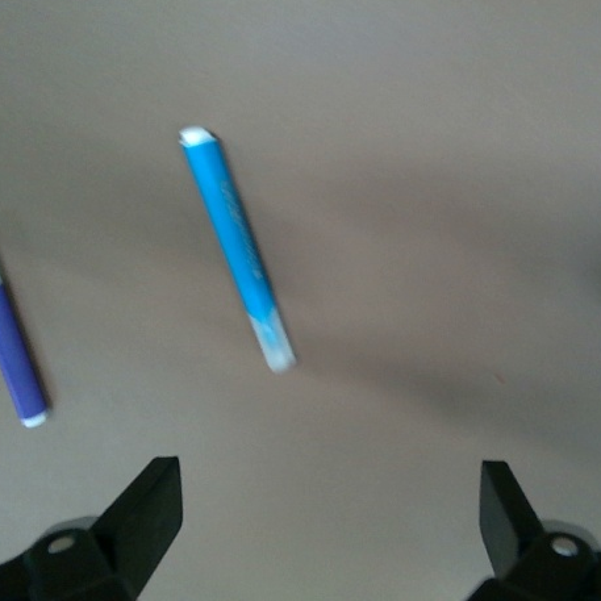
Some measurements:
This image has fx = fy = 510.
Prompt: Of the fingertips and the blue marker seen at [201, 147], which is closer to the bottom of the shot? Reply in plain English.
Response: The fingertips are closer to the bottom edge than the blue marker seen at [201, 147].

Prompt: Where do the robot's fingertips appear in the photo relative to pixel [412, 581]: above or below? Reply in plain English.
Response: The robot's fingertips appear above pixel [412, 581] in the photo.

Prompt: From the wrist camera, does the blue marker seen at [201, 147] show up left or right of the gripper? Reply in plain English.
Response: Horizontally, the blue marker seen at [201, 147] is offset from the gripper to the left.

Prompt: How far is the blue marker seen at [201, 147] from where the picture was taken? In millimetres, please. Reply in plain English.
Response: The camera depth at the blue marker seen at [201, 147] is 238 mm.

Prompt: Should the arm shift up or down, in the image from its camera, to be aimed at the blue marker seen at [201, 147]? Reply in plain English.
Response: To point straight at the blue marker seen at [201, 147], the robot's hand shifts in its camera picture up.

